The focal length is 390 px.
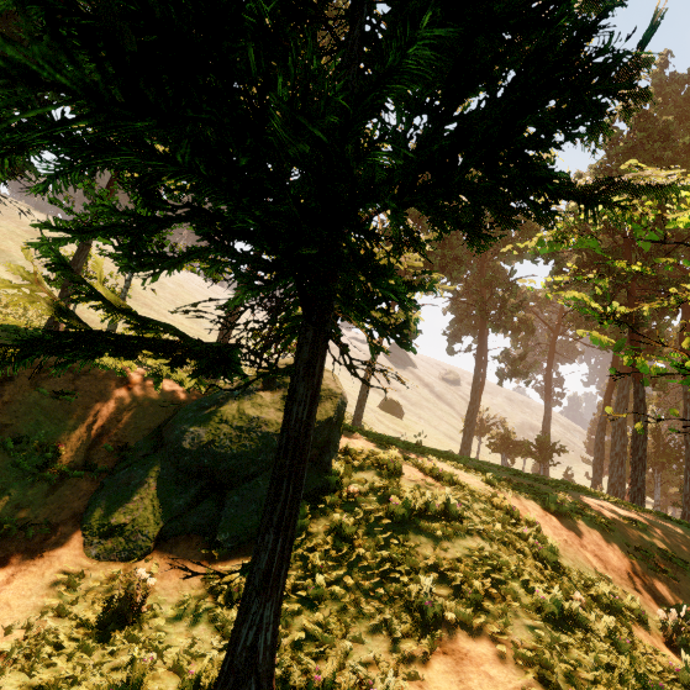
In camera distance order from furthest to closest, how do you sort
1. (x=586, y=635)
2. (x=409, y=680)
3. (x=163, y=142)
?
(x=586, y=635)
(x=409, y=680)
(x=163, y=142)

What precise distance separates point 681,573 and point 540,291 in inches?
1648

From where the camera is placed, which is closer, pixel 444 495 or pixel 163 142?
pixel 163 142

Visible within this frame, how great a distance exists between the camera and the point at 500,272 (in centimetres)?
3904

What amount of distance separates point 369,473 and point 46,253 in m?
8.20

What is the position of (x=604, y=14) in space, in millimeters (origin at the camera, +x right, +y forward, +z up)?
(2316, 3564, 2955)

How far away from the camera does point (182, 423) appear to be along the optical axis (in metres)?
9.25

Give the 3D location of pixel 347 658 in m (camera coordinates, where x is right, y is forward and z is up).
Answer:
(0.03, 5.39, -4.32)

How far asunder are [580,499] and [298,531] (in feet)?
39.0

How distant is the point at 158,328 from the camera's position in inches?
199

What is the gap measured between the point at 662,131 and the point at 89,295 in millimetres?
32618

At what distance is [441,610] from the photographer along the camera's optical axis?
20.1 ft

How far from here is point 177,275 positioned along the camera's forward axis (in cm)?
7294

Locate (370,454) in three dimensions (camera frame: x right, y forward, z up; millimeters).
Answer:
(726, 11120, -3111)

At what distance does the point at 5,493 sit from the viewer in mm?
7245

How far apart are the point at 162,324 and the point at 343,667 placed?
5.08 meters

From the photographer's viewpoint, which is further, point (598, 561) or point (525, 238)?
point (525, 238)

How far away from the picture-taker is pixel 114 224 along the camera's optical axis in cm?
311

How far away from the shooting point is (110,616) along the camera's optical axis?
5537 mm

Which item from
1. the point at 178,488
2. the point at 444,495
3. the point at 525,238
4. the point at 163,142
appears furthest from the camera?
the point at 525,238

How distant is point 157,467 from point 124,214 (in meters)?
6.84

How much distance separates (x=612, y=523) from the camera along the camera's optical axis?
12915mm

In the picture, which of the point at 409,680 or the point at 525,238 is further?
the point at 525,238
